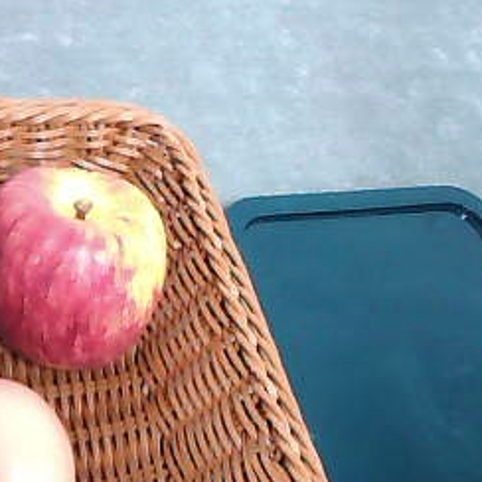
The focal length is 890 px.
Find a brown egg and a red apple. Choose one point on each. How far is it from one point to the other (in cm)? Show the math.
Brown egg: pixel (4, 443), depth: about 30.1 cm
Red apple: pixel (72, 275), depth: about 31.1 cm
Offset across the image: about 6.1 cm
Depth offset = 31.1 - 30.1 = 1.0 cm
Distance = sqrt(offset across the image^2 + depth offset^2) = sqrt(6.1^2 + 1.0^2) = 6.2 cm
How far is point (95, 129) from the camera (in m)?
0.375
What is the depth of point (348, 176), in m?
0.492
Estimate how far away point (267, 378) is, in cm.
32.7
